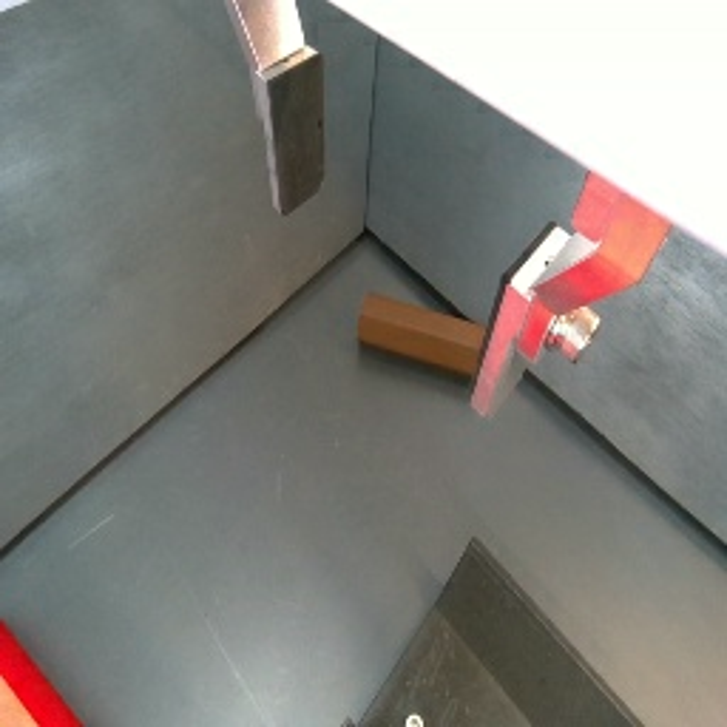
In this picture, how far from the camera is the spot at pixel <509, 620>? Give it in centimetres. Roughly 23.9 centimetres.
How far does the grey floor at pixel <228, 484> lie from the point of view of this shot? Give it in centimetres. Roughly 30.4 centimetres.
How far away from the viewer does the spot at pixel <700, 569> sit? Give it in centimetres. Roughly 27.8 centimetres.
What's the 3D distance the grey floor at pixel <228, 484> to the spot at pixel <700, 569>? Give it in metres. Roughly 0.308 metres.
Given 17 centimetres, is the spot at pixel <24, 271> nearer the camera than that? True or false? False.
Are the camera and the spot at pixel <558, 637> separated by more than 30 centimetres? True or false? False.
